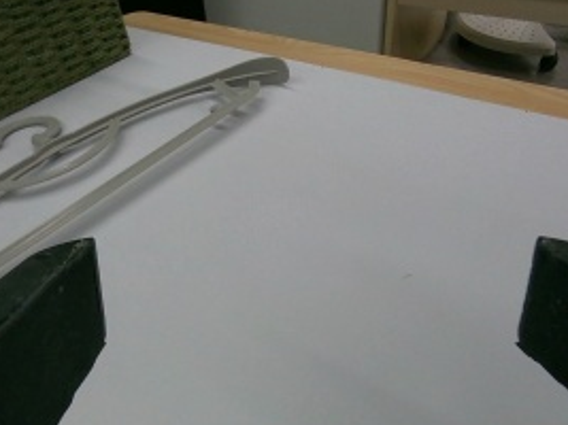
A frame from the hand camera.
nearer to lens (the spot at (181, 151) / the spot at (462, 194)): spot at (462, 194)
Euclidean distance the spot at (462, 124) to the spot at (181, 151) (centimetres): 23
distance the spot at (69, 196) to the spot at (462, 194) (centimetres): 29
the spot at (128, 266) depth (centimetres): 29
